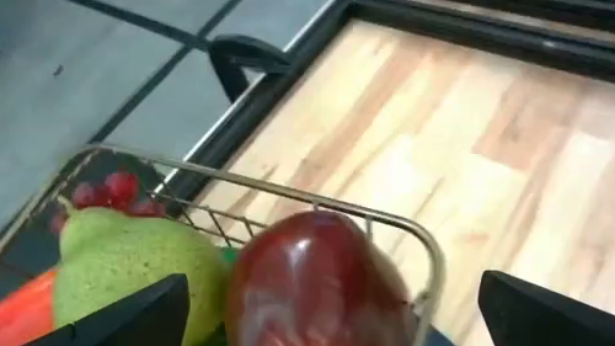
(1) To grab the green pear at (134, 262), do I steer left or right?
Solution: left
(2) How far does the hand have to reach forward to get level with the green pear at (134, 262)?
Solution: 5 cm
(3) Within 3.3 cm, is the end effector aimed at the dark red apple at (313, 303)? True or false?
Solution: true
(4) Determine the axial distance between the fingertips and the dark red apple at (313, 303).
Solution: 2 cm
